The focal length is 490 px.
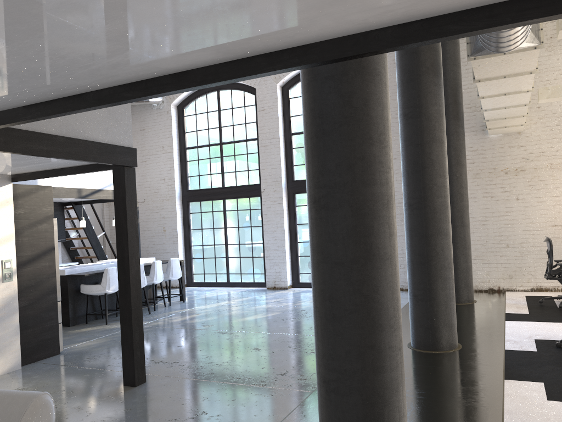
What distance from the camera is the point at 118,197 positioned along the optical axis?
489cm

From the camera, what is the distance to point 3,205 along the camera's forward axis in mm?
5631

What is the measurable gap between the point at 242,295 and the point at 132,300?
5.91 metres

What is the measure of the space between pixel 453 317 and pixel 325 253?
340cm

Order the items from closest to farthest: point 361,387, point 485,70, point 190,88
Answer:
point 190,88 → point 361,387 → point 485,70

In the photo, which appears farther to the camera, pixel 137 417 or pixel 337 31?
pixel 137 417

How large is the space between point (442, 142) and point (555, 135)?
183 inches

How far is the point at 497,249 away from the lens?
935 centimetres

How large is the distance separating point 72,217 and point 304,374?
856cm

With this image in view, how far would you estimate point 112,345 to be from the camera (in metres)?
6.62

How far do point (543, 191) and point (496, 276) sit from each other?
5.86 feet

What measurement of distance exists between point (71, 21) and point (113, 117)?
3242mm

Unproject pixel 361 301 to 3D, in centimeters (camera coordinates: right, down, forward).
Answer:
(45, 46, 270)

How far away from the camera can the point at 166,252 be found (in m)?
12.7

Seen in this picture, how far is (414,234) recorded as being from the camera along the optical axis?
221 inches

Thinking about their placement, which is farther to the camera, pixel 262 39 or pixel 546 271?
pixel 546 271

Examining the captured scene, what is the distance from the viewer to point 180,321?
8062mm

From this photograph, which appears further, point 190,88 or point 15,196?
point 15,196

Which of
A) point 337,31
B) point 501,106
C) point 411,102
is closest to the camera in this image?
point 337,31

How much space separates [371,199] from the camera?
272cm

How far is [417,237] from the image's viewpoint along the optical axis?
5578mm

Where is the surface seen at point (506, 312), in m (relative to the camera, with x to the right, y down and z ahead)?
(3.42, 1.43, 7.36)

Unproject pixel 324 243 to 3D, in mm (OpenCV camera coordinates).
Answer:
(250, 144, 2784)
